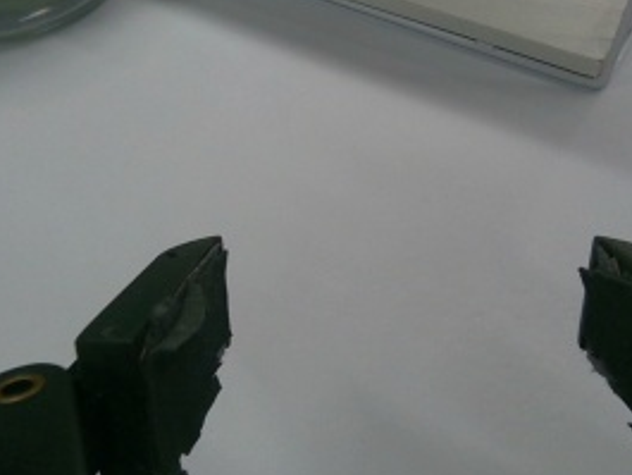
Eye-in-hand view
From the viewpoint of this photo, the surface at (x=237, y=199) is 225 mm away.
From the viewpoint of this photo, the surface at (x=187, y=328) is 81 mm away.
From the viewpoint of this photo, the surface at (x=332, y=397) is 172 mm away.
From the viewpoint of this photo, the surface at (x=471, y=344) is 175 mm away.
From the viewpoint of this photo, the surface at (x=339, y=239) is 207 mm away.
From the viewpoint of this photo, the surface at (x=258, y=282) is 201 mm away.
